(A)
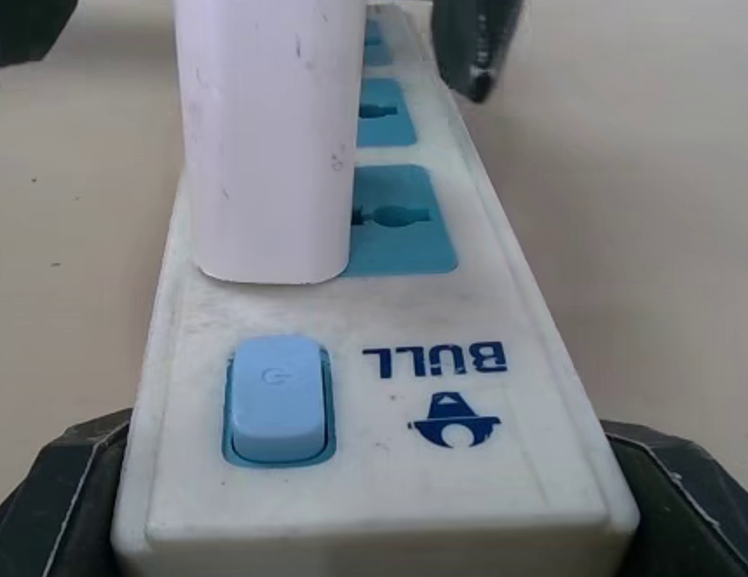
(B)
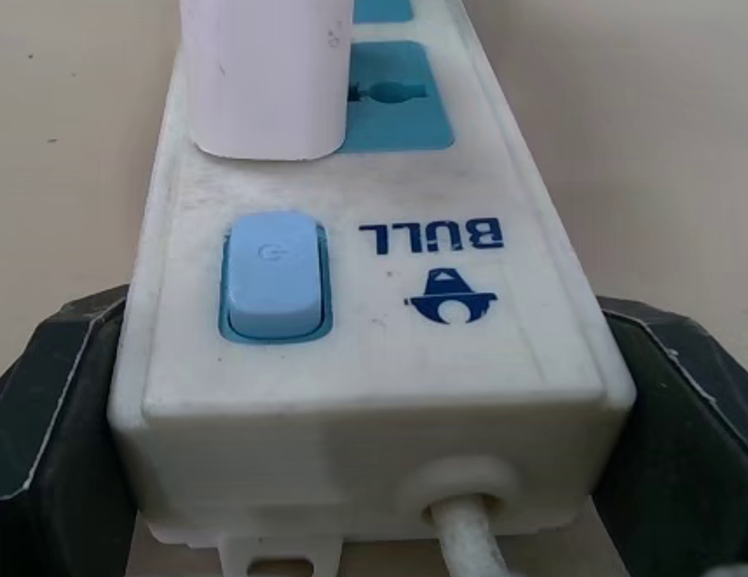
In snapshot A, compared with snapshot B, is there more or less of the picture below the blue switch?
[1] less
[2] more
[1] less
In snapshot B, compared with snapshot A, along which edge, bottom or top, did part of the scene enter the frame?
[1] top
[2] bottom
[2] bottom
